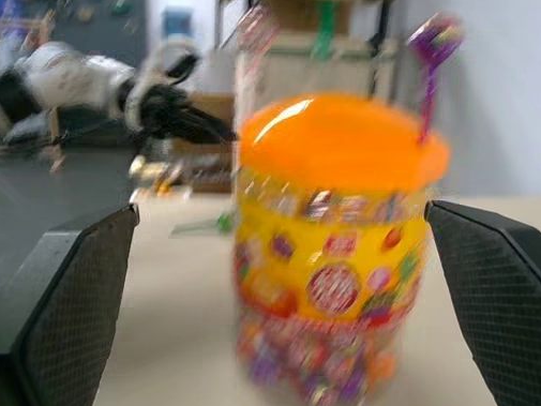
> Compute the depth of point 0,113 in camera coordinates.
0.418 m
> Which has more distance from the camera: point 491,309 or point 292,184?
Point 292,184
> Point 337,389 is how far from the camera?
0.314 m
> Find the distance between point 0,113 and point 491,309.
0.477 m
